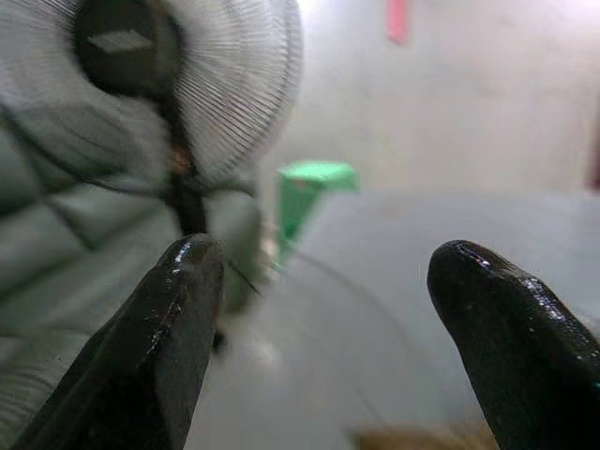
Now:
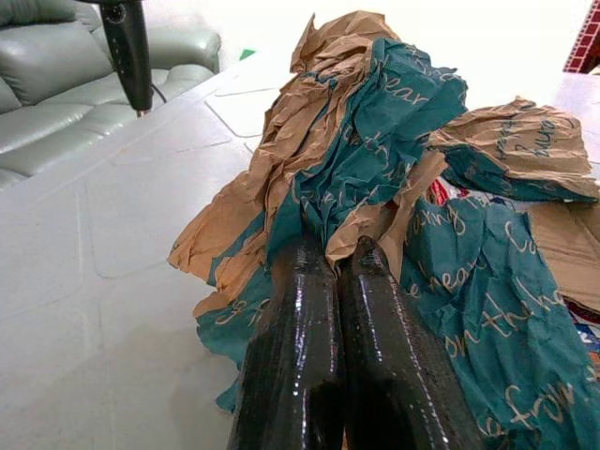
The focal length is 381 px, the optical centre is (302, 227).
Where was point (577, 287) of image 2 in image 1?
out of view
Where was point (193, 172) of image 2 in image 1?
out of view
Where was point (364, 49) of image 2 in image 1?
out of view
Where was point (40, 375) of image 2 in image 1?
out of view
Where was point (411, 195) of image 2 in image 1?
out of view
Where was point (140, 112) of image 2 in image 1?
hidden
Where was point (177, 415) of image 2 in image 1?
out of view
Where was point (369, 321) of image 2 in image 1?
on the gripper
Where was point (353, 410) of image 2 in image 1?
on the gripper
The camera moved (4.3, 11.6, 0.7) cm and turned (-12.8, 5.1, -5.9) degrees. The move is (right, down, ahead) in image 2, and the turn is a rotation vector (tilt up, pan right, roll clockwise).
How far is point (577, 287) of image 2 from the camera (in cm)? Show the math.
Match in image 1: out of view, so can't triangulate
Depth by eye ~ 15.1 cm
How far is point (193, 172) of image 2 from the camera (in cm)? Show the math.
Match in image 1: out of view, so can't triangulate
Depth by eye ~ 23.8 cm
